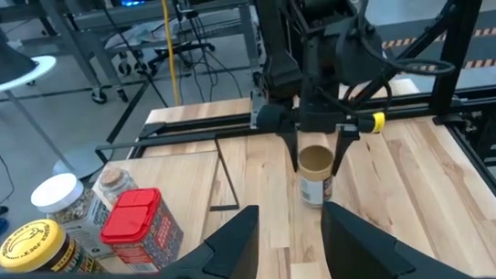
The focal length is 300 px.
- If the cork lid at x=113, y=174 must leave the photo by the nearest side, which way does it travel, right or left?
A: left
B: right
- A
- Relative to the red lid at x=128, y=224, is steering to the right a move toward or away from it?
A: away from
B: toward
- A
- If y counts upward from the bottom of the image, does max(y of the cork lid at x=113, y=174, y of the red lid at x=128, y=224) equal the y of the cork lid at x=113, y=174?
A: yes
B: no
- A
